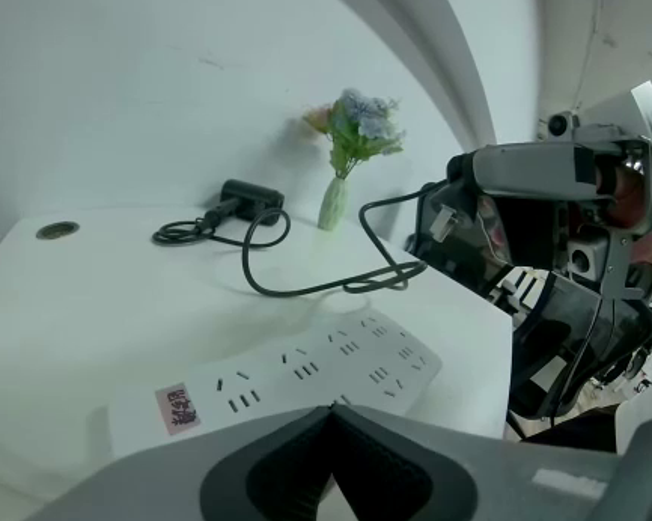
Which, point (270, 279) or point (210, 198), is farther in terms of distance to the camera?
point (210, 198)

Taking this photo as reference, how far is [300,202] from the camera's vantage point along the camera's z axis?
67.6 centimetres

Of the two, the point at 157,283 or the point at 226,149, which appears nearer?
the point at 157,283

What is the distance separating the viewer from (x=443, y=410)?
0.590ft

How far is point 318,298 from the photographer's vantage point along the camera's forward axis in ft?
0.941

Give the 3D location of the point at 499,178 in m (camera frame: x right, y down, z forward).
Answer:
(0.087, -0.044, 0.097)

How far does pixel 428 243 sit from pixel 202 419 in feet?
3.750

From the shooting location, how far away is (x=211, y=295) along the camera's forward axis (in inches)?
8.96

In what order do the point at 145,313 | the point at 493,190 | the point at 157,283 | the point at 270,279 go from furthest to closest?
the point at 270,279 > the point at 157,283 > the point at 145,313 > the point at 493,190

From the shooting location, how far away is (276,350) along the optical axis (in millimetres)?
145

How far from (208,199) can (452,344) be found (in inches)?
22.02

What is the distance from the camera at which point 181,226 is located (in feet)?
1.133

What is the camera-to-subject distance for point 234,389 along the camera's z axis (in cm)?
11.0

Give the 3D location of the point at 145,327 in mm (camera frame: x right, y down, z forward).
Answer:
(-159, 55, 165)

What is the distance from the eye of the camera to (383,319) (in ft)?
0.696

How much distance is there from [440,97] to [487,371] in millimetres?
1222

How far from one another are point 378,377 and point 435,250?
1.033 m

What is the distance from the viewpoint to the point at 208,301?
218 millimetres

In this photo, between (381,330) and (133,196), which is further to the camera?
(133,196)

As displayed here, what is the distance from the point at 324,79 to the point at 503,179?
0.632 m

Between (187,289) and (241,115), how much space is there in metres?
0.419

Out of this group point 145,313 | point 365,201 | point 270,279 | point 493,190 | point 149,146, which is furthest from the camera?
point 365,201

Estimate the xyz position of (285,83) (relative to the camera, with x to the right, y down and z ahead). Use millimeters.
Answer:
(-98, -424, 476)
